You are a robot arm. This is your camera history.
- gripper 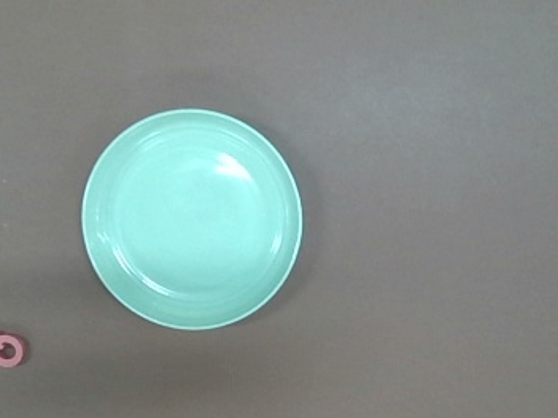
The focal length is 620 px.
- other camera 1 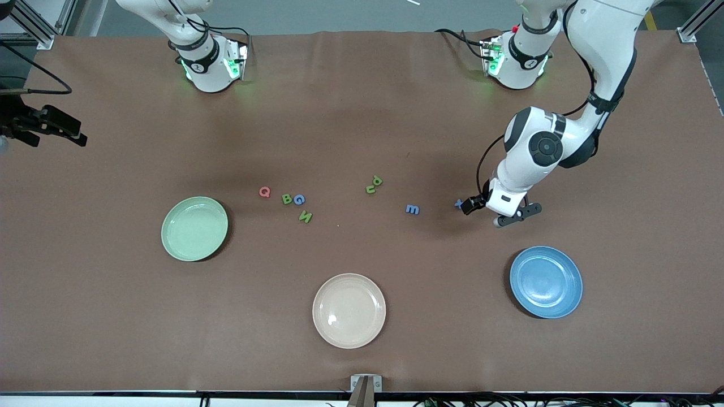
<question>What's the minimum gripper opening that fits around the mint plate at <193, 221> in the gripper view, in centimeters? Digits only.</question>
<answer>19.9</answer>
